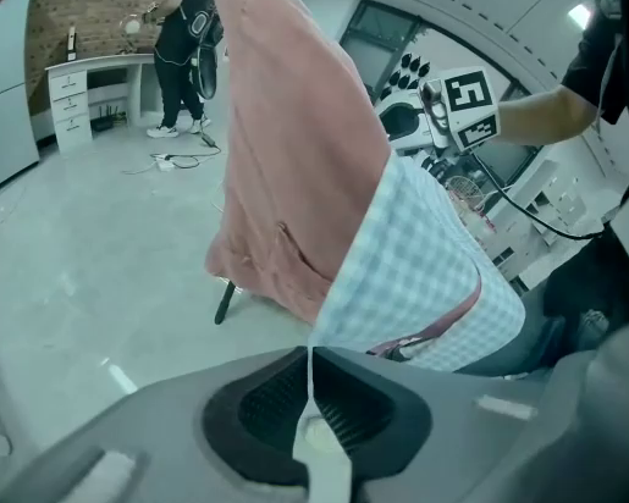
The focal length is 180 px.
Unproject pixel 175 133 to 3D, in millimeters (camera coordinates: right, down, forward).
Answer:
(-1291, -1121, 1300)

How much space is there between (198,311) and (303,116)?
66.7 cm

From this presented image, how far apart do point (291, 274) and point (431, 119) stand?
1.006 feet

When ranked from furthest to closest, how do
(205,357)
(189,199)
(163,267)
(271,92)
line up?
(189,199) > (163,267) > (205,357) > (271,92)

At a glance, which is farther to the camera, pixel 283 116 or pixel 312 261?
pixel 312 261

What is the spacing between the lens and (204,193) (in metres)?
0.94

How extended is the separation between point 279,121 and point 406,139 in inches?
6.93

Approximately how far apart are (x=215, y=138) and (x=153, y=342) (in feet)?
5.80

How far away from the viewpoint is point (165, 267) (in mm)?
600

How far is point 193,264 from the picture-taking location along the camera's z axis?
666 mm

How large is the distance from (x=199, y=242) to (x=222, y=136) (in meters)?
1.44

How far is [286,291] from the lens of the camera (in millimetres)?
326

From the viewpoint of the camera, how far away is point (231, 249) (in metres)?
0.33

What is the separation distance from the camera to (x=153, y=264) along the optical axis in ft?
1.92

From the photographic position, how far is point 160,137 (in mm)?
1174

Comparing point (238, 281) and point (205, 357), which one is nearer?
point (238, 281)

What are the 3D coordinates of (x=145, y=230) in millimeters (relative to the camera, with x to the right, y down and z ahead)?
(-760, -102, 651)

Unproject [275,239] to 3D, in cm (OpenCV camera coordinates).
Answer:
(-5.8, -1.8, 27.1)

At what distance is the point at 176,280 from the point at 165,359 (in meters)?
0.29

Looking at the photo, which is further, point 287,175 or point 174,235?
point 174,235

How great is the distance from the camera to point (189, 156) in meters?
1.12

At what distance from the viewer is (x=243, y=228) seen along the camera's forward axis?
0.964 feet

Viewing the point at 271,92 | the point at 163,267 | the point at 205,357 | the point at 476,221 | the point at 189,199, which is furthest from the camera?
the point at 476,221
